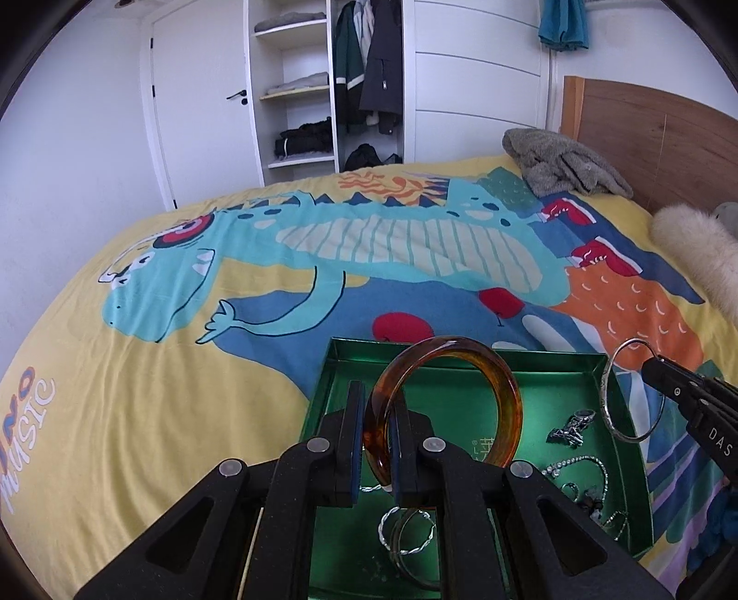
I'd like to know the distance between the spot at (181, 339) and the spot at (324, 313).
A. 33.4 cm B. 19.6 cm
B

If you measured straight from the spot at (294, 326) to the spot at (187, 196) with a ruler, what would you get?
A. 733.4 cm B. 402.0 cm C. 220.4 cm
C

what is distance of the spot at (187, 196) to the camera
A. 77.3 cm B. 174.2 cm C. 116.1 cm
B

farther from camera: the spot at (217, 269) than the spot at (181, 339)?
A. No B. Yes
B

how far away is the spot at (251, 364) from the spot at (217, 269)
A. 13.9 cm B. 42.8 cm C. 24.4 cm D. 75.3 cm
C

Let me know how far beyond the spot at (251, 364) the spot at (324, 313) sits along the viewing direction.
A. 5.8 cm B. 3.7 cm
A

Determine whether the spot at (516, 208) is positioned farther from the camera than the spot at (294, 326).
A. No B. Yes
B

